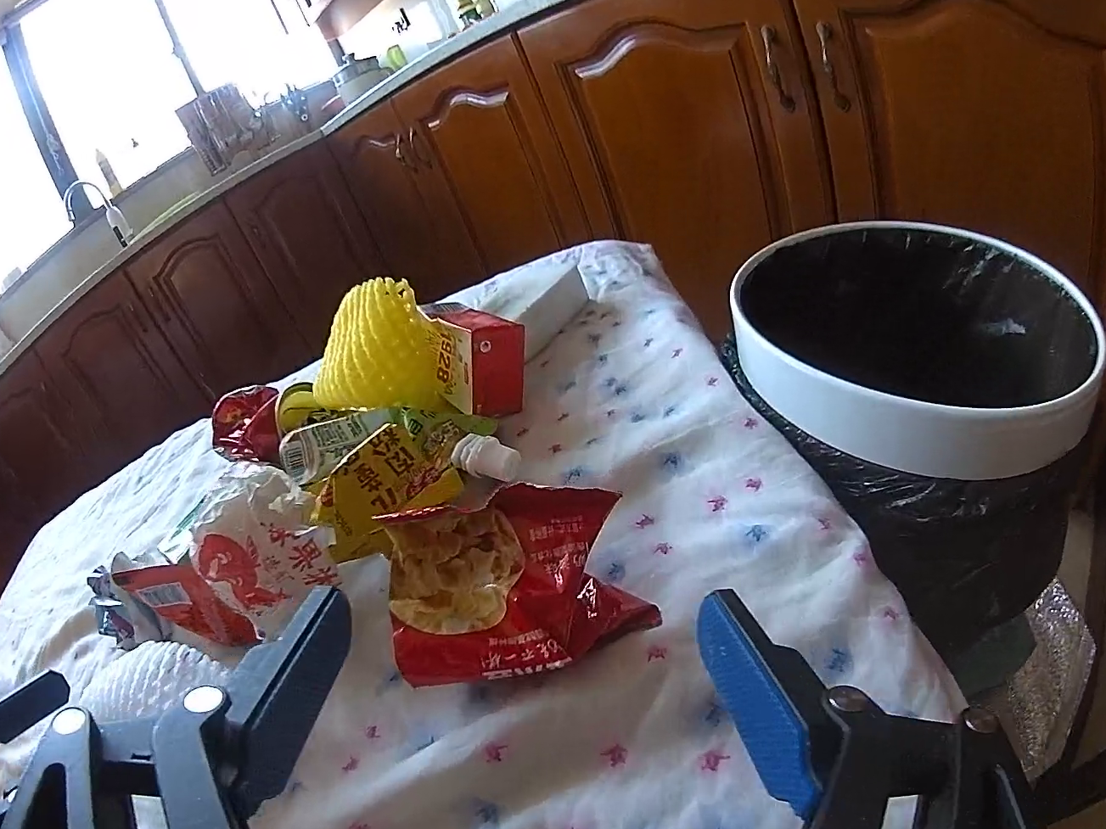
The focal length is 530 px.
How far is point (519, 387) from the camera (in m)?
0.277
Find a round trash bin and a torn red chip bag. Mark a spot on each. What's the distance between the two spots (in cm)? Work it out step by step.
Round trash bin: pixel (932, 365), depth ≈ 26.0 cm
Torn red chip bag: pixel (493, 590), depth ≈ 15.1 cm
Gap in the image plane ≈ 29.1 cm
Depth gap = 26.0 - 15.1 = 10.9 cm
Straight-line distance = √(gap in the image plane² + depth gap²) = √(29.1² + 10.9²) = 31.1 cm
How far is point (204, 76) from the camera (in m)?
1.408
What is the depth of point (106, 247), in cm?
131.6
